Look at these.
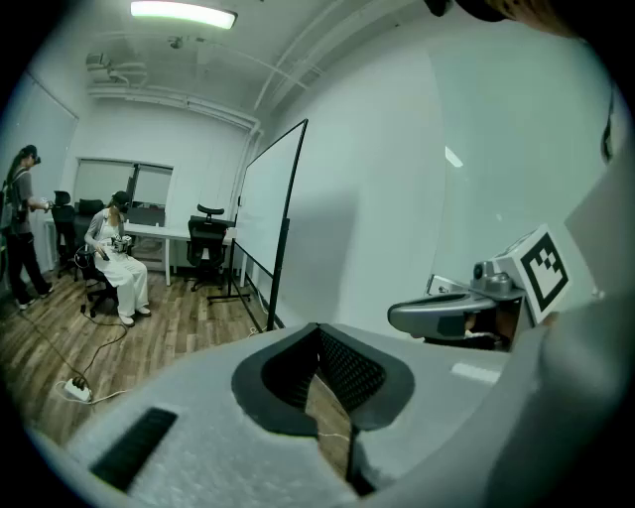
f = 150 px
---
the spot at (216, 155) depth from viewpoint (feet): 7.1
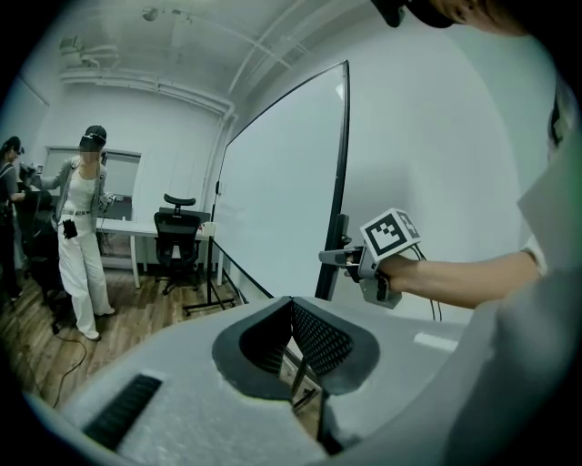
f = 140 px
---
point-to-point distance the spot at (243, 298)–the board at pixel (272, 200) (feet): 5.0
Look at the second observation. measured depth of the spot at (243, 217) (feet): 2.1
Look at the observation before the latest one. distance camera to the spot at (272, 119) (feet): 8.5
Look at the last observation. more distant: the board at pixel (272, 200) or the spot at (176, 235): spot at (176, 235)
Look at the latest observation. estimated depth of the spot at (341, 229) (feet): 1.0
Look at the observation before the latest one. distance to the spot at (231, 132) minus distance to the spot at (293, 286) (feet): 2.6
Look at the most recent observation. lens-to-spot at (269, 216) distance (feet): 1.6
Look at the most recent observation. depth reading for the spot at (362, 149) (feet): 2.1
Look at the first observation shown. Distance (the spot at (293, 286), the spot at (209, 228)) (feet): 4.6
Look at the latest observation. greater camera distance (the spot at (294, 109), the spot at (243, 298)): spot at (243, 298)
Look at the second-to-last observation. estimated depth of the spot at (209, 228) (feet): 5.6
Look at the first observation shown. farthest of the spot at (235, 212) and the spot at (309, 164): spot at (235, 212)
